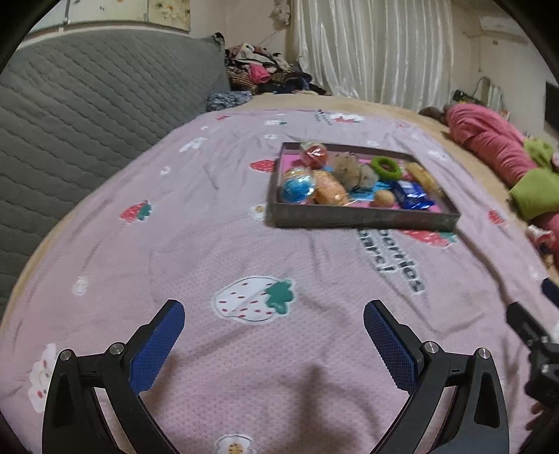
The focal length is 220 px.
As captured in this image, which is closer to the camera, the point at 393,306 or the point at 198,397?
the point at 198,397

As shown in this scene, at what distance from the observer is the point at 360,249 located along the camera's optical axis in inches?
9.78

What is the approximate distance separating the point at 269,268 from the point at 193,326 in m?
0.10

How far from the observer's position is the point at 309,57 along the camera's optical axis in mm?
1762

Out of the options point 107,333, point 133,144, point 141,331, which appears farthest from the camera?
point 133,144

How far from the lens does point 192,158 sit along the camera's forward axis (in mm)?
447

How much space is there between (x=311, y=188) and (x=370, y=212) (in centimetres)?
8.7

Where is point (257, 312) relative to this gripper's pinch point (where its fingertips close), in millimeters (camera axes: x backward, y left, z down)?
(-55, 16, 31)

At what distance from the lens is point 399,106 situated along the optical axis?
2.03 m

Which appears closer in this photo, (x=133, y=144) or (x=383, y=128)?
(x=133, y=144)

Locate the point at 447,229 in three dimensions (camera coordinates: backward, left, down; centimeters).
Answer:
(-26.7, -27.5, -1.6)

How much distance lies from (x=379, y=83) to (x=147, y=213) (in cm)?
279.5

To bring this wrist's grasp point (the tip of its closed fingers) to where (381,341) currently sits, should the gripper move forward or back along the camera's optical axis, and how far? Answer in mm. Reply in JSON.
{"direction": "back", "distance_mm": 43}

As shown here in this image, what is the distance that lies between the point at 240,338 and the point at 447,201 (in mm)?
383

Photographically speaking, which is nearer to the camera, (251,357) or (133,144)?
(251,357)

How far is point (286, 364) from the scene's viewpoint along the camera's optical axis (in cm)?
15.0

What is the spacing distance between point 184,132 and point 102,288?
57.3 centimetres

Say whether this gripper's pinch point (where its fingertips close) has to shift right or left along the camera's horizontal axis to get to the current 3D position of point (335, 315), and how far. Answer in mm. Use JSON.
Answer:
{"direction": "right", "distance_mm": 54}

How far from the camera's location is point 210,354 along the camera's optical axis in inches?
6.11

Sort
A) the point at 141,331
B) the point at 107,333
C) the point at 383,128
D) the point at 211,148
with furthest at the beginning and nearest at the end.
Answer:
the point at 383,128, the point at 211,148, the point at 107,333, the point at 141,331

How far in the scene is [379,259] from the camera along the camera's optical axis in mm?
233

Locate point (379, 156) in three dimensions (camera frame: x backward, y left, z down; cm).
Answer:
(-39.8, -22.1, -17.5)

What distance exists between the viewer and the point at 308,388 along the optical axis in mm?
134

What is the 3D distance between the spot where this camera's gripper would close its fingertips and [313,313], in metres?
0.07

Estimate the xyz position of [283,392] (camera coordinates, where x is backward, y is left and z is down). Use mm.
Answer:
(-132, -5, 114)

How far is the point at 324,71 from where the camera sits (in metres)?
1.81

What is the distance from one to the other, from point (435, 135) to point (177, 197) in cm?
104.7
